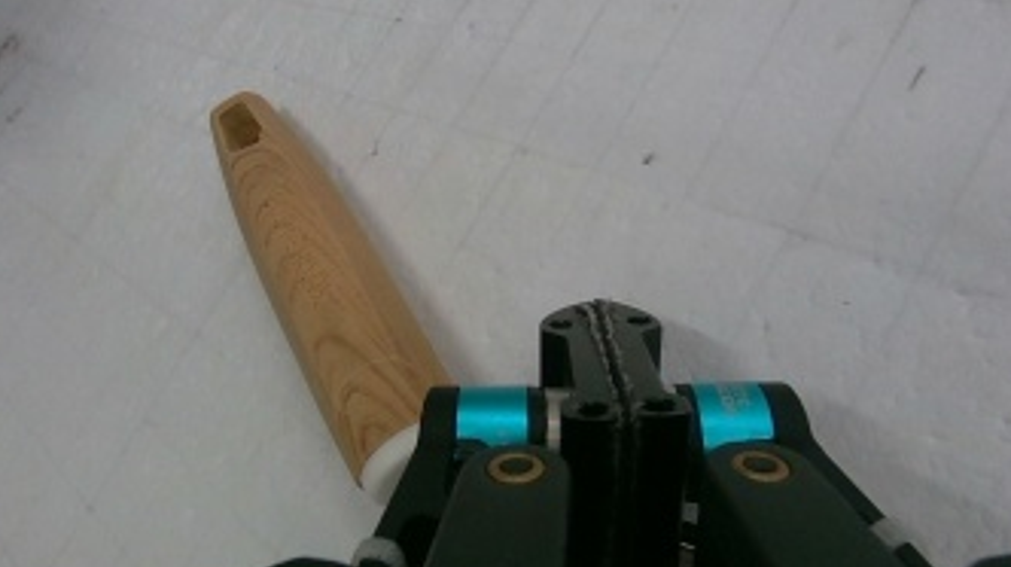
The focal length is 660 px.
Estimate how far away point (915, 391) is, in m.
0.090
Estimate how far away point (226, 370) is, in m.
0.153
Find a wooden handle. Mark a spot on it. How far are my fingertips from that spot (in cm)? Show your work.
Where the fingertips would meet: pixel (578, 376), depth ≈ 11.2 cm
Wooden handle: pixel (315, 294), depth ≈ 13.1 cm
Forward = object depth − fingertip depth = 13.1 − 11.2 = 1.9 cm
Right of the fingertips ≈ -5.1 cm
Down from the fingertips ≈ -1.5 cm
Straight-line distance = √(forward² + right² + down²) = √(1.9² + (-5.1)² + (-1.5)²) = 5.6 cm
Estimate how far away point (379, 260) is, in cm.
14.1
